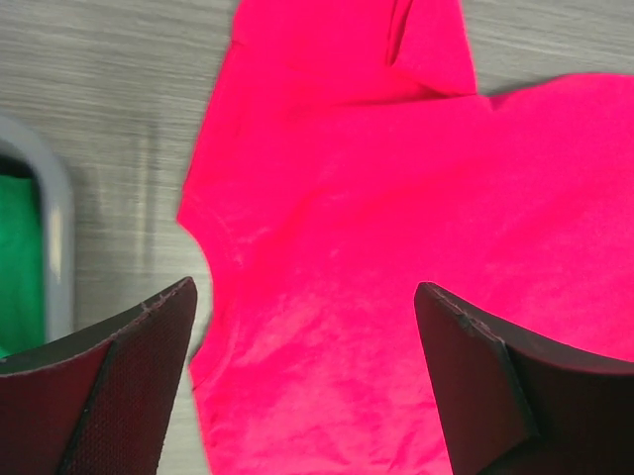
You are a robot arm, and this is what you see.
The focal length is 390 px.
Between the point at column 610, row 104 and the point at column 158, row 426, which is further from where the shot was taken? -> the point at column 610, row 104
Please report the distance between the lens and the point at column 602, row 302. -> 40.6 centimeters
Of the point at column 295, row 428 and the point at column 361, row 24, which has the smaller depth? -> the point at column 361, row 24
